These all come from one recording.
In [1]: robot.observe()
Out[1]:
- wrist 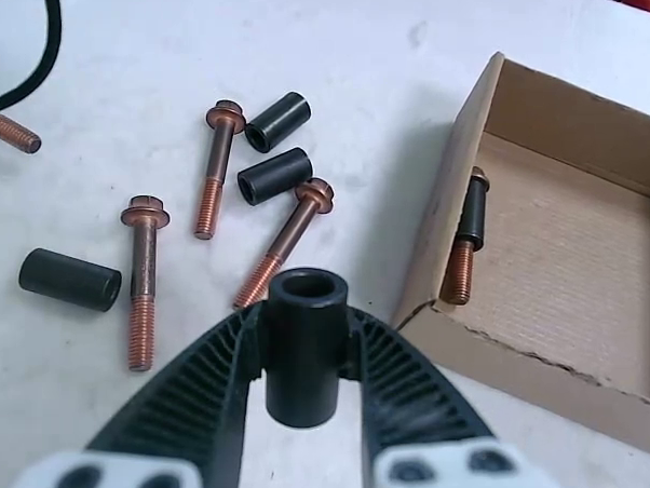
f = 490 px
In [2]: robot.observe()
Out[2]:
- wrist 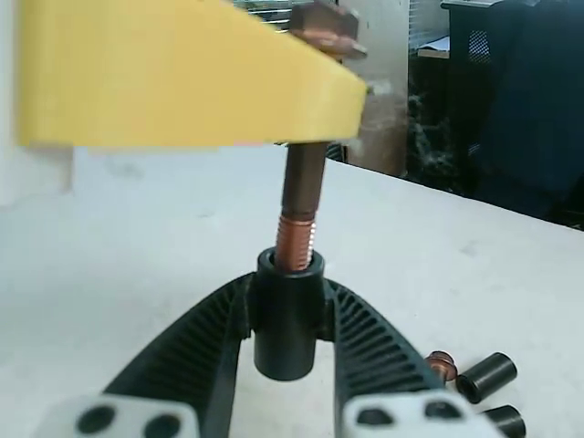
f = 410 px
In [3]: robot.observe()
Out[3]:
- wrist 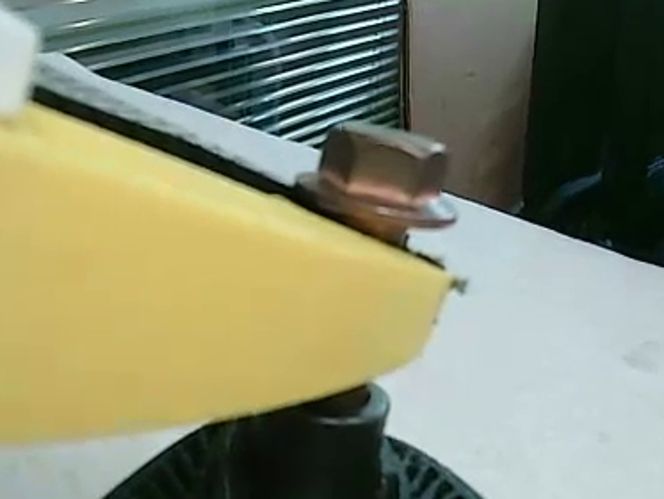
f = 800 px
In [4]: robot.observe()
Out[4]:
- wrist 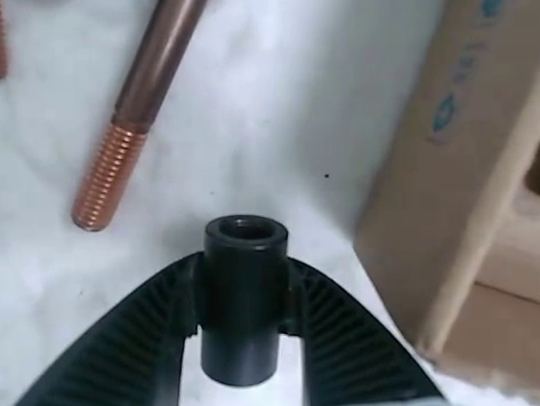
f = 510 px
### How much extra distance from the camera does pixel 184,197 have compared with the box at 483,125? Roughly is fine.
0.05 m

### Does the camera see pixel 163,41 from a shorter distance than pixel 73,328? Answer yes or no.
yes

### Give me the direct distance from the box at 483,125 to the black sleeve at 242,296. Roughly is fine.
0.06 m

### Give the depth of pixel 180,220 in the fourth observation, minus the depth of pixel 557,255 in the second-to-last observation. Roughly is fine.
-0.33 m

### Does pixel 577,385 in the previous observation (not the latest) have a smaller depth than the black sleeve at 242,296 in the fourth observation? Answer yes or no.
no

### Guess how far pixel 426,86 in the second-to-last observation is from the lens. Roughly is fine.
1.81 m

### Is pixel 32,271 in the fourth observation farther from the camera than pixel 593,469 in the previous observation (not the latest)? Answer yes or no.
no

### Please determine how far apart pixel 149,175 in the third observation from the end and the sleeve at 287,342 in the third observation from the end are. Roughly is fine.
0.45 m

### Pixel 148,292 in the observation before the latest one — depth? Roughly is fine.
0.07 m

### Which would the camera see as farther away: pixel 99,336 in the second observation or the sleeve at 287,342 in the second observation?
pixel 99,336 in the second observation

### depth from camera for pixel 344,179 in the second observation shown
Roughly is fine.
0.50 m

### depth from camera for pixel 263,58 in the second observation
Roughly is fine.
0.07 m

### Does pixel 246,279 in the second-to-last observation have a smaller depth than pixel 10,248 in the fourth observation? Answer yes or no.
yes

